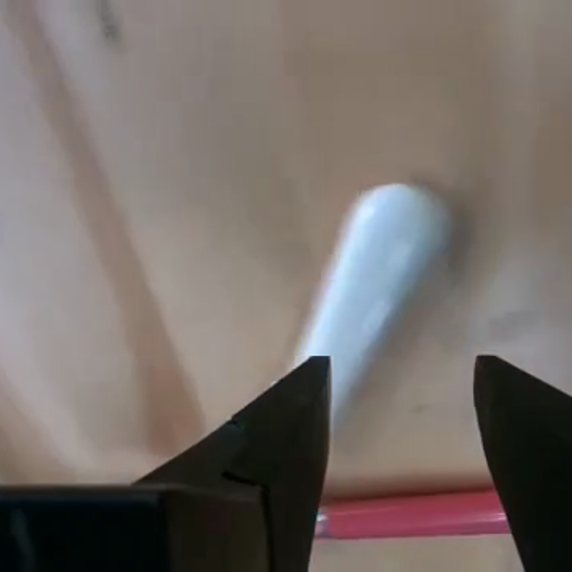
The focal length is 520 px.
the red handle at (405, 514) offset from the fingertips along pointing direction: 1 in.
